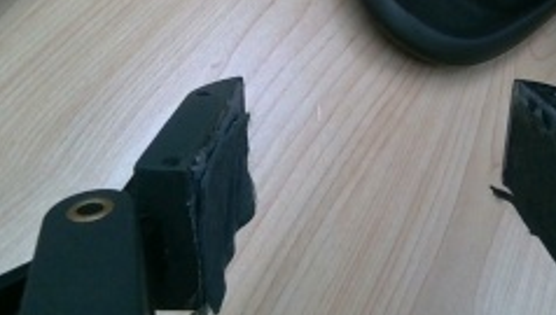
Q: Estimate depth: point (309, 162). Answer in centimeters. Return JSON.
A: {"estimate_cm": 20.6}
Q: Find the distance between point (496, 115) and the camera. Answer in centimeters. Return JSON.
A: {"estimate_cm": 23.4}
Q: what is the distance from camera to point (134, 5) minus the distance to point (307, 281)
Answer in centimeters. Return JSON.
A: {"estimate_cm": 3.4}
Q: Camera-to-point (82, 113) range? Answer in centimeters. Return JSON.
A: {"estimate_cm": 19.8}
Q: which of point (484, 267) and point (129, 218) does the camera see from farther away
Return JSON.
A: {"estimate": "point (484, 267)"}
